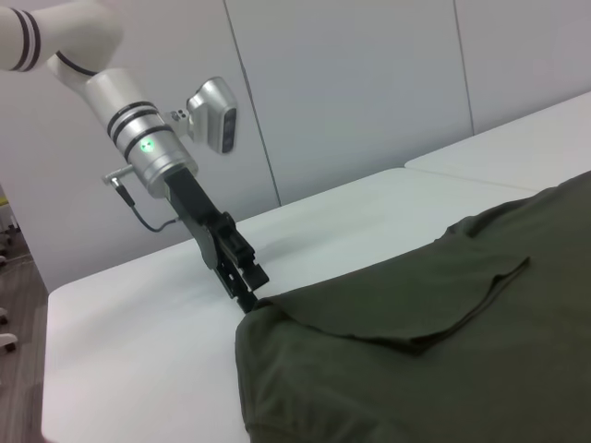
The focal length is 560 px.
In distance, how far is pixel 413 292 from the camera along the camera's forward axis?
1.687 feet

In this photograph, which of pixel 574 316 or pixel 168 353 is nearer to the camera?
pixel 574 316

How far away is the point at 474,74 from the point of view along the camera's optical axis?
105.5cm

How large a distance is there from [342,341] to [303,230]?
1.120 ft

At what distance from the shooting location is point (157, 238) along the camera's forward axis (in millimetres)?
910

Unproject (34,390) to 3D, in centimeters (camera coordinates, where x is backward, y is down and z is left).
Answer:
(-211.6, 63.0, 99.8)

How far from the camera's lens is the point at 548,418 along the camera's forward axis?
326mm

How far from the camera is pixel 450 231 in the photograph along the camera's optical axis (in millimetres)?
625

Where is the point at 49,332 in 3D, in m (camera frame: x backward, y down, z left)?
(-0.652, 0.127, 0.290)

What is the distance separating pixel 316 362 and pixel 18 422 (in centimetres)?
187.4

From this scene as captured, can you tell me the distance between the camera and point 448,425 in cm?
34.0

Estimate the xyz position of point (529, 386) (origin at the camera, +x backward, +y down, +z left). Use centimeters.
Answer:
(-35.7, 10.3, -14.4)

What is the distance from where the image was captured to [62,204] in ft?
2.783

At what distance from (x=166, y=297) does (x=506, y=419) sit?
0.443 metres

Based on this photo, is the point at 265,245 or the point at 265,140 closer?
the point at 265,245

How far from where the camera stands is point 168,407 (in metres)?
0.454

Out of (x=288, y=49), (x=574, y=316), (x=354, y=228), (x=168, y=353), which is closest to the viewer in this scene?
(x=574, y=316)

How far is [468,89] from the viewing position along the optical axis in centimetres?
105.8

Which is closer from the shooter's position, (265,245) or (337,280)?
(337,280)

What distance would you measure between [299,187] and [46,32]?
52.8 centimetres

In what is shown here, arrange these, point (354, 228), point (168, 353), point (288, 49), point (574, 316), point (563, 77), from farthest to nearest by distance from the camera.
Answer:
point (563, 77), point (288, 49), point (354, 228), point (168, 353), point (574, 316)

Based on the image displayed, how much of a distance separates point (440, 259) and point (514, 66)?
674mm

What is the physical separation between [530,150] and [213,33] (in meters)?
0.528
